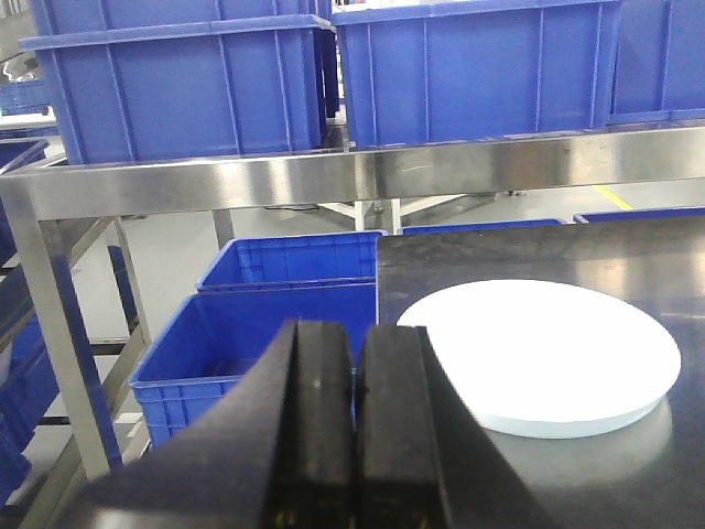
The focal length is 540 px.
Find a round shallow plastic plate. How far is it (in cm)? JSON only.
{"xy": [546, 360], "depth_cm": 39.1}
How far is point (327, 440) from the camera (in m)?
0.085
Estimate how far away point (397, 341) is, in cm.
10.4
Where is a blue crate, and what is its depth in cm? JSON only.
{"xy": [478, 68], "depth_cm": 65.7}
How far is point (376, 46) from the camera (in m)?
0.653
